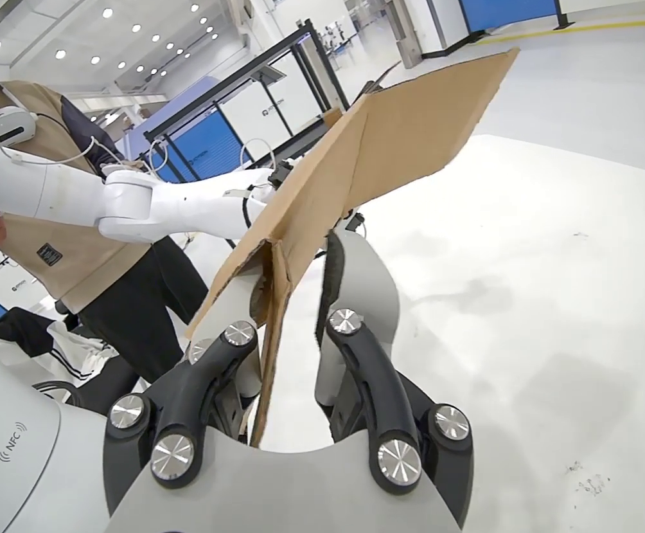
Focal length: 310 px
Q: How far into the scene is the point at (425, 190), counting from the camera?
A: 61.5 centimeters
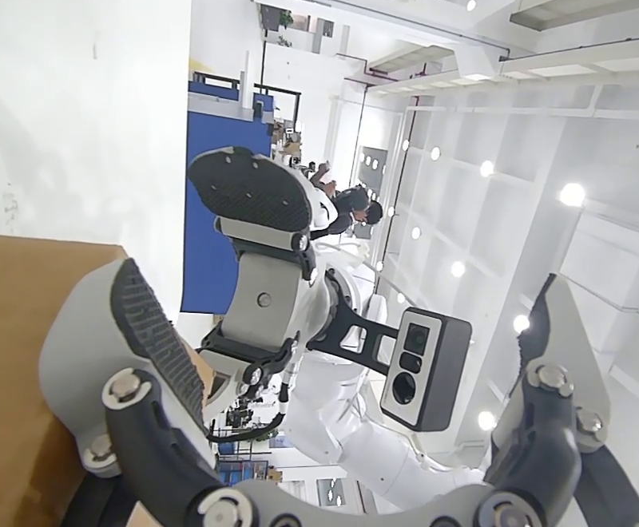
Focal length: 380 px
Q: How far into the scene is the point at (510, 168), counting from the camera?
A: 770.7 centimeters
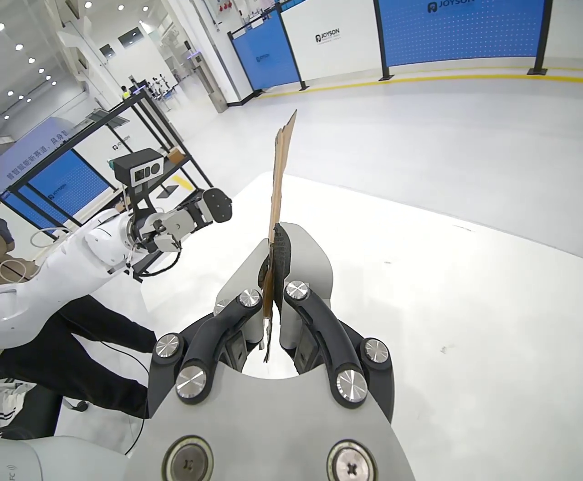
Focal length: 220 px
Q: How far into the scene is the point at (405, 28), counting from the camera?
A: 206.1 centimeters
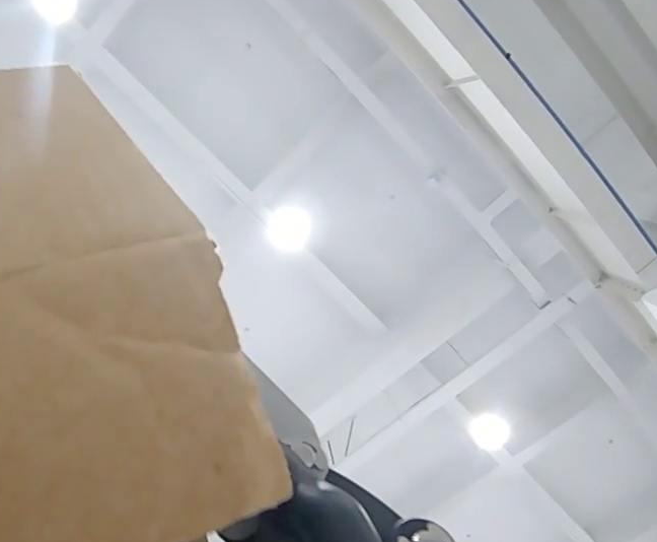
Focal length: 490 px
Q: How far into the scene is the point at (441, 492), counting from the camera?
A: 704.4 centimeters
